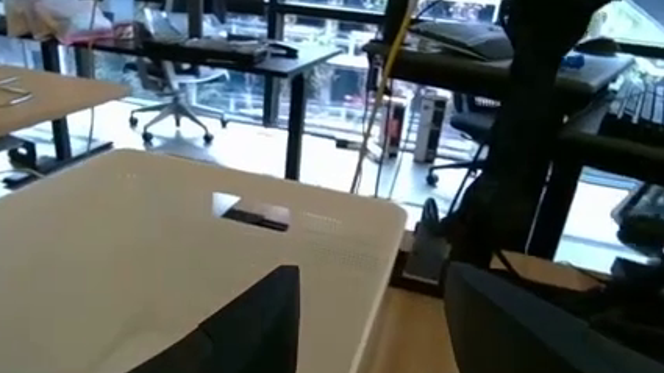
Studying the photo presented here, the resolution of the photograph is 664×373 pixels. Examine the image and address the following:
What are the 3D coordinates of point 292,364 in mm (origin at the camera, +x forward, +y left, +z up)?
(95, 7, -34)

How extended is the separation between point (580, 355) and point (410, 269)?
0.71m

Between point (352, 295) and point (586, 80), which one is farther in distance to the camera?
point (586, 80)

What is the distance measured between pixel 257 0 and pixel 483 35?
2.64 metres

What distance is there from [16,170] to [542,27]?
2943mm

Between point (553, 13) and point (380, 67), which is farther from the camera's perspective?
point (380, 67)

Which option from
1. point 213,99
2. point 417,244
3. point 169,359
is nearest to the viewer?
point 169,359

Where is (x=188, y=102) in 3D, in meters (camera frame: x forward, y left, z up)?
(3.670, 1.047, 0.612)

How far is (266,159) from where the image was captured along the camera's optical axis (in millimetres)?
3306

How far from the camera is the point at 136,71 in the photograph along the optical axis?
3449 mm

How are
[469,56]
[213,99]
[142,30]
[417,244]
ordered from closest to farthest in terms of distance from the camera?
[417,244] → [469,56] → [142,30] → [213,99]

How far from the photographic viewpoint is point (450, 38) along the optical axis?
3.768 ft

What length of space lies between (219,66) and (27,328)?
1825mm

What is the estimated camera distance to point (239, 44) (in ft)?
7.47

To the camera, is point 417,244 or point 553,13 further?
point 417,244

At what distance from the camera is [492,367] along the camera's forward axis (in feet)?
0.26

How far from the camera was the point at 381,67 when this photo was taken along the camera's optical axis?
1.16 m

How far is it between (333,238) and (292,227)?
0.129ft

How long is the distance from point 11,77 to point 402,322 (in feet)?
4.39

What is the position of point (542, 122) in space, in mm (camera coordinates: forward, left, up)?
(588, -241, 73)

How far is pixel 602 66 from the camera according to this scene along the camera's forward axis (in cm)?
117.5

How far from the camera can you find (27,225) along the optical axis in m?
0.39

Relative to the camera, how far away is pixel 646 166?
3.024ft
